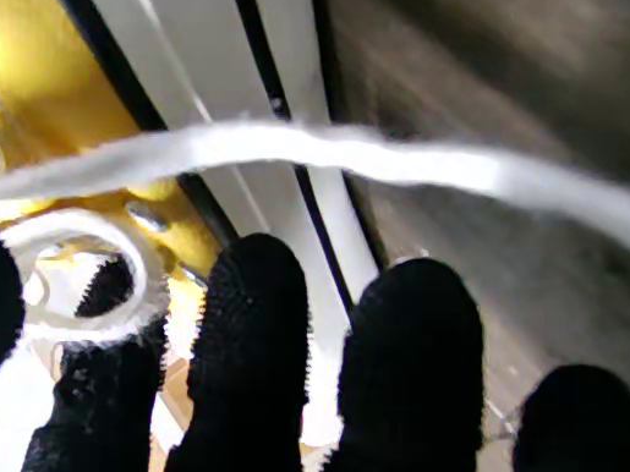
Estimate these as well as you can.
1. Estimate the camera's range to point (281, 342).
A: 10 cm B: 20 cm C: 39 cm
A
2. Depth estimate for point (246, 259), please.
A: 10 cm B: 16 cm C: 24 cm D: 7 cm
A
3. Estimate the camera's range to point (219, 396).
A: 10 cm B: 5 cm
A
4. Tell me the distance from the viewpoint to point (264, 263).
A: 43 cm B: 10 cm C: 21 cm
B
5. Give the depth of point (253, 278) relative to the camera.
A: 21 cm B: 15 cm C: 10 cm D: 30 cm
C
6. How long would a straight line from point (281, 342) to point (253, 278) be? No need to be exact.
1 cm
